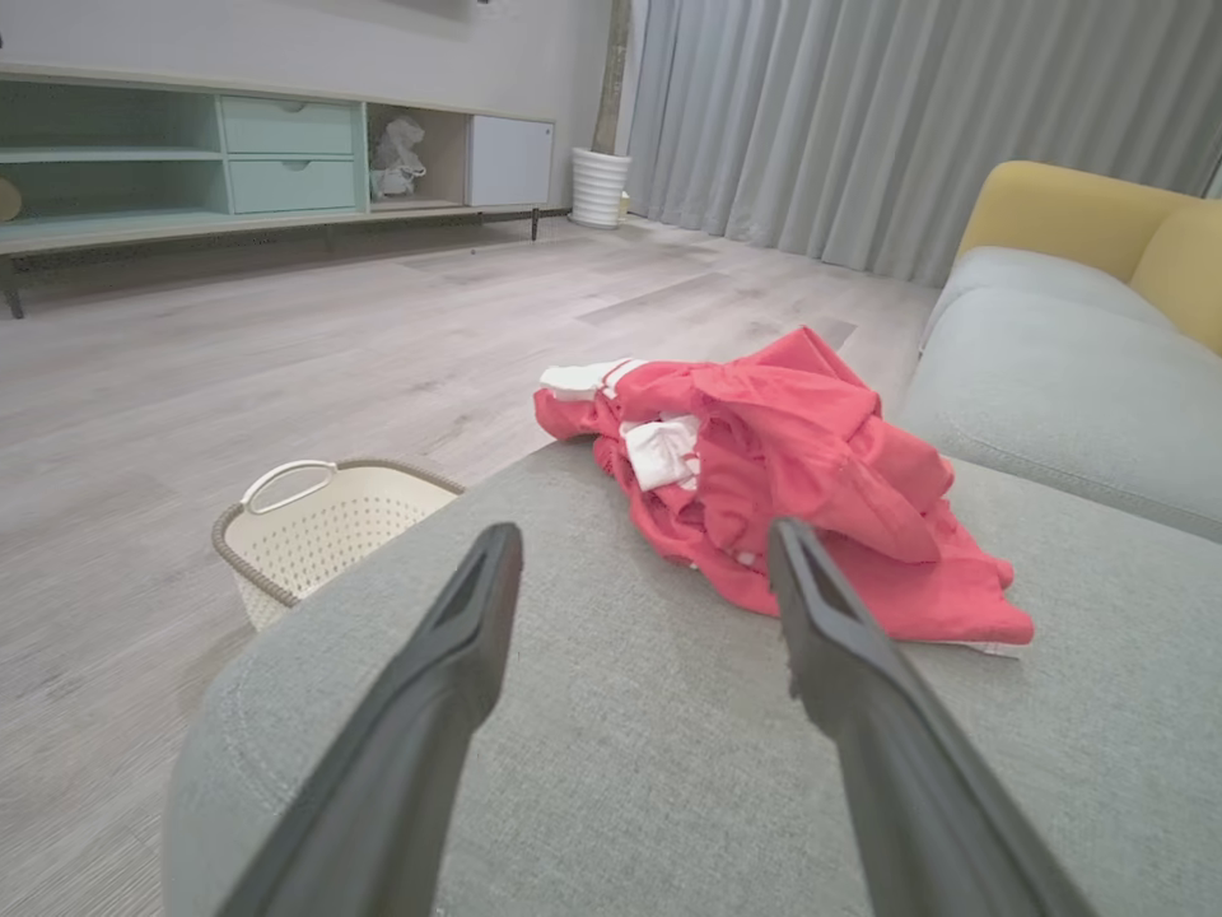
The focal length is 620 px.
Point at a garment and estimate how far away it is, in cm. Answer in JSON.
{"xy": [796, 454], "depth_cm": 24.5}
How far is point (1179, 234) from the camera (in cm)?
191.3
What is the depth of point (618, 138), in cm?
351.7
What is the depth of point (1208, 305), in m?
1.481
